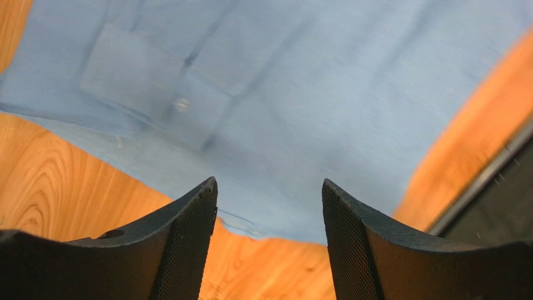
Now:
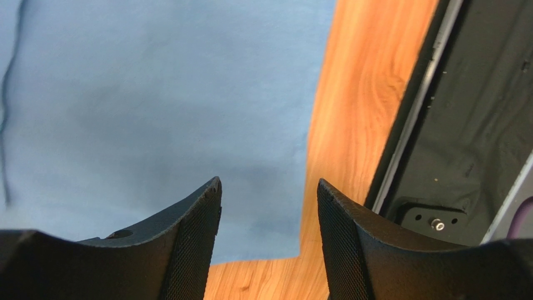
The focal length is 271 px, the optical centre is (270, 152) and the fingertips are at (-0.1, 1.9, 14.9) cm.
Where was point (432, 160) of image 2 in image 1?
[480, 222]
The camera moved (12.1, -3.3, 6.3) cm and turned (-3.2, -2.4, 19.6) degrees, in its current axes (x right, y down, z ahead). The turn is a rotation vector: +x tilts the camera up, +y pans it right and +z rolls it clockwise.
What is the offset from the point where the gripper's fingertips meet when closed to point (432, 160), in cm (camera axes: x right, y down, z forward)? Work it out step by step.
In image 1: (480, 222)
Lens distortion: small
Without the rotation = (480, 222) rotated by (3.2, 2.4, -19.6) degrees = (507, 130)
Disparity in x = 507 − 432 = 75 px
Pixels from centre = 507 − 270 = 237 px
Depth = (focal length × move right − pixels from centre × move ahead) ÷ disparity = (271 × 12.1 − 237 × 6.3) ÷ 75 = (3279.1 − 1493.1) ÷ 75 = 1786 ÷ 75 = 23.8 cm
Right of the camera = (x − centre x) × depth ÷ focal length = (432 − 270) × 23.8 ÷ 271 = 14.2 cm
Down from the camera = (y − centre y) × depth ÷ focal length = (160 − 152) × 23.8 ÷ 271 = 0.7 cm
From the fingertips = (right, down, depth) − fingertips = (14.2, 0.7, 23.8) − (-0.1, 1.9, 14.9) = (14.3, -1.2, 8.9) cm
Between the fingers? no
